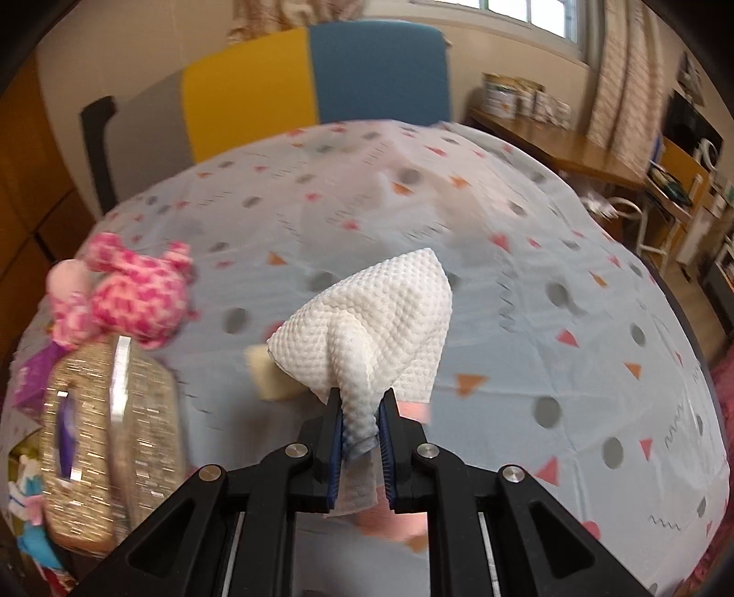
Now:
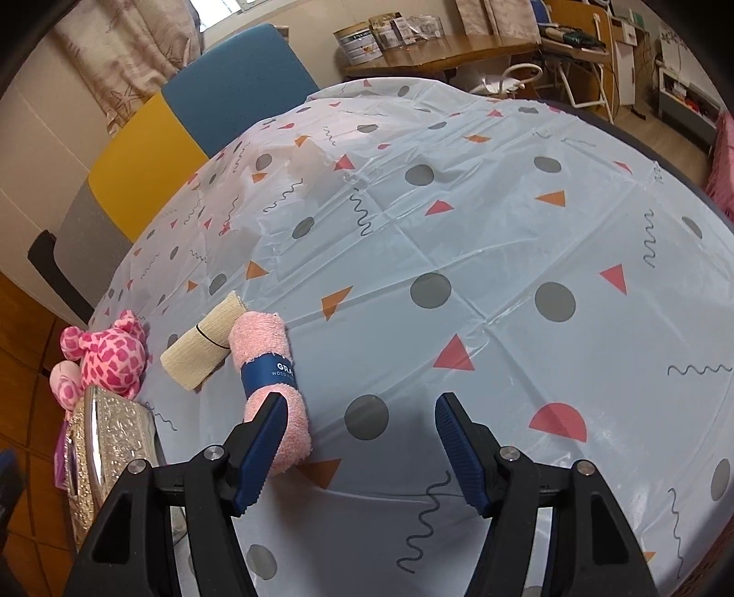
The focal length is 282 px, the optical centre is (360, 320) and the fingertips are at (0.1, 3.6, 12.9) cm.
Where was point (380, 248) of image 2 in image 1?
[516, 350]
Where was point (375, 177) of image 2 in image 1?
[524, 273]
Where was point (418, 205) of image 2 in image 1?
[551, 325]
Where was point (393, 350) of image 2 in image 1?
[511, 452]
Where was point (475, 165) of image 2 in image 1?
[596, 310]
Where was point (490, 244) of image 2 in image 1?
[591, 391]
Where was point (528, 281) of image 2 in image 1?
[605, 433]
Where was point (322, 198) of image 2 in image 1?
[468, 260]
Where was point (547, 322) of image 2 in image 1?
[605, 466]
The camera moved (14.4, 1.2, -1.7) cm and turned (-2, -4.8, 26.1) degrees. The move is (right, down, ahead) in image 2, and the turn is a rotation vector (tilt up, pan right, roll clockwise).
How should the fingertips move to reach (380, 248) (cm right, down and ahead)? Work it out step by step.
In image 1: (516, 350)
Lens distortion: too large to triangulate
Depth by eye ≈ 23.7 cm
Right of the camera ≈ 1.6 cm
Down from the camera ≈ -6.2 cm
Offset = (right, down, depth) − fingertips = (1.6, -6.2, 23.7) − (0.1, 3.6, 12.9) = (1.5, -9.8, 10.8) cm
Would the fingertips close on that exact spot? no
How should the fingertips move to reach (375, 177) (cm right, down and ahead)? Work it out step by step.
In image 1: (524, 273)
Lens distortion: too large to triangulate
Depth by eye ≈ 27.1 cm
Right of the camera ≈ 1.5 cm
Down from the camera ≈ -15.2 cm
Offset = (right, down, depth) − fingertips = (1.5, -15.2, 27.1) − (0.1, 3.6, 12.9) = (1.4, -18.8, 14.2) cm
Would the fingertips close on that exact spot? no
